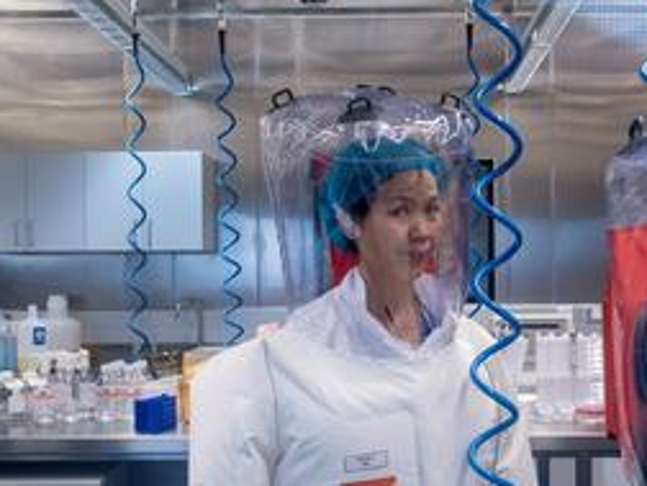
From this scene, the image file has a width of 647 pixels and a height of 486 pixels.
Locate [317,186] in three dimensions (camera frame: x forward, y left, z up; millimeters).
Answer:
(1488, 5, 102)

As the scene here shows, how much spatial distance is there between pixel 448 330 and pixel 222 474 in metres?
0.44

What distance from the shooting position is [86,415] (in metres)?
2.74

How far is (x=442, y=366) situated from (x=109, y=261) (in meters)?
3.82

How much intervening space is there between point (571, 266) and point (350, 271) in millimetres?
3475

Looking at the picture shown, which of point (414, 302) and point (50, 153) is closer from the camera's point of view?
point (414, 302)

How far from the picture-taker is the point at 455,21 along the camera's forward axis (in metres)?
4.66

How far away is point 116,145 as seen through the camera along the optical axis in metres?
4.92

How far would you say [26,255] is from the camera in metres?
4.99

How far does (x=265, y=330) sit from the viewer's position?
146 centimetres

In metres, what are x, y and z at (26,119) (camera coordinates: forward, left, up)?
(4.99, 1.67, 0.71)

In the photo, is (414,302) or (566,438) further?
(566,438)

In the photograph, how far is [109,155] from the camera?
4361 millimetres

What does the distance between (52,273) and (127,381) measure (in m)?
2.22

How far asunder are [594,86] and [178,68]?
7.65ft

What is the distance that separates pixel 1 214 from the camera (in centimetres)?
444

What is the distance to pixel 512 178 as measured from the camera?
4.65 meters

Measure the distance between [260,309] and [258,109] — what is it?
116cm

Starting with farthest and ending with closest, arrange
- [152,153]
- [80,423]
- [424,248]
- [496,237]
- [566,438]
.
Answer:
[152,153] > [496,237] > [80,423] > [566,438] > [424,248]

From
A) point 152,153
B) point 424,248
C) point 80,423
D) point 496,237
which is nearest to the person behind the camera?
point 424,248

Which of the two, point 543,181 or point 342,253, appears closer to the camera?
point 342,253

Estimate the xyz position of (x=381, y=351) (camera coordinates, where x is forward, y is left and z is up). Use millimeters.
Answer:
(1372, -102, -180)

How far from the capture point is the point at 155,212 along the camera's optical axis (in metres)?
4.34
